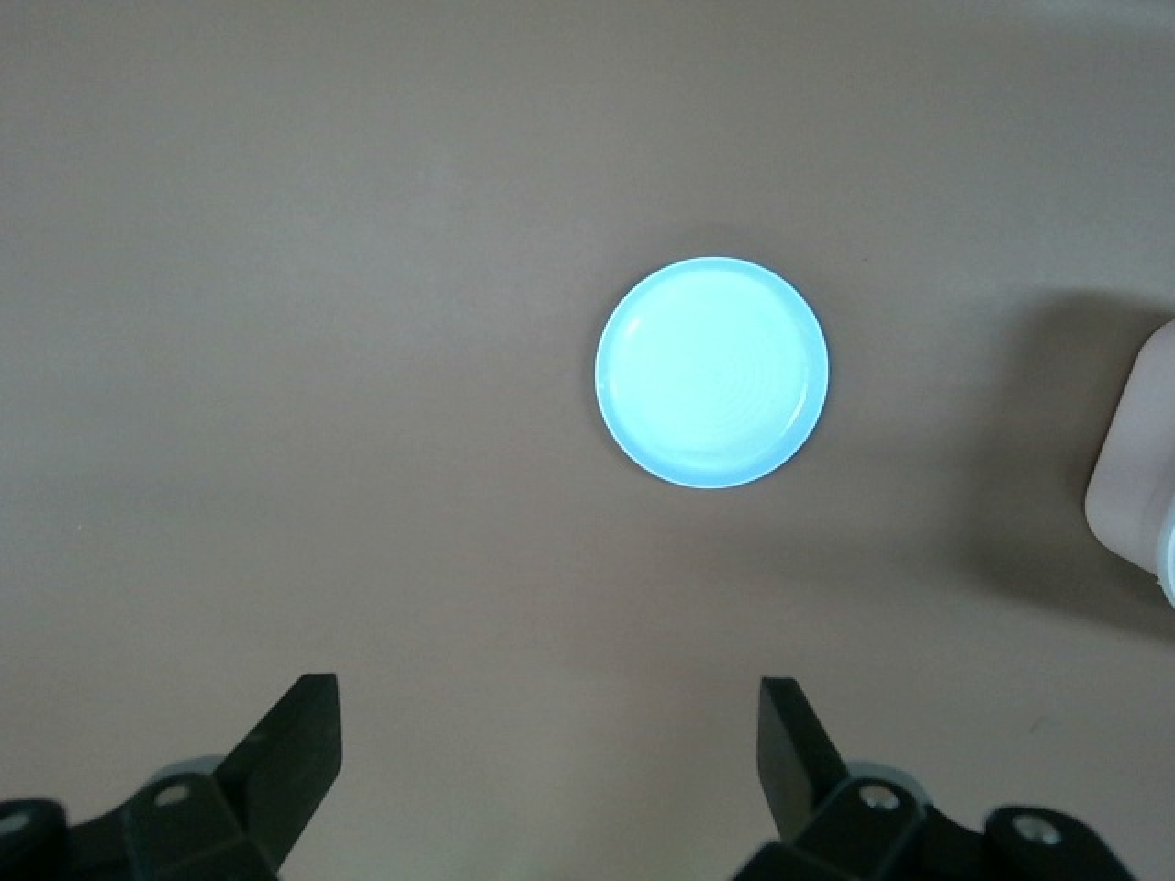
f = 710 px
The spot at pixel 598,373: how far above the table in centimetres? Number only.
2

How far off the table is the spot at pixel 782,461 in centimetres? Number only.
2

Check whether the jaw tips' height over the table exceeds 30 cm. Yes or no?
Yes.

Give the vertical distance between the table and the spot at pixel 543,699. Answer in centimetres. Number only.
0

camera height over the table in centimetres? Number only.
60

